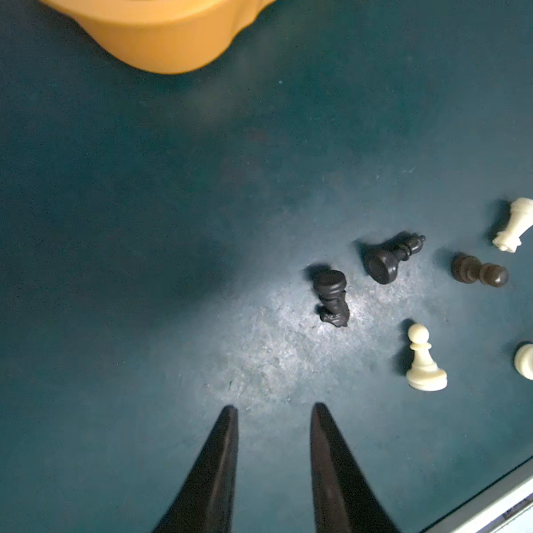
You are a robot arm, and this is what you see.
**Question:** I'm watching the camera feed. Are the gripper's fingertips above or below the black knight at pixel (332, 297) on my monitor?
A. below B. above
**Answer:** A

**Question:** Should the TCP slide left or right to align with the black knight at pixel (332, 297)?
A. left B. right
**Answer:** B

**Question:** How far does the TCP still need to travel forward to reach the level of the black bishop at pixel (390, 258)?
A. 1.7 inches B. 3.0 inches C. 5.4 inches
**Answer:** B

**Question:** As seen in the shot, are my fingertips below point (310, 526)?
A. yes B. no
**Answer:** B

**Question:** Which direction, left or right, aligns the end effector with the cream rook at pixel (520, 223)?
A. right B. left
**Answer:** A

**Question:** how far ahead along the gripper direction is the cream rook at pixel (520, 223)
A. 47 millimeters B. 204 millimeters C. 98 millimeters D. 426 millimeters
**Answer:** C

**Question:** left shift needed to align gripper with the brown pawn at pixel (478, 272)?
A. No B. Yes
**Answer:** A

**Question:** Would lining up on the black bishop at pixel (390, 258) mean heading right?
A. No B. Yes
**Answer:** B

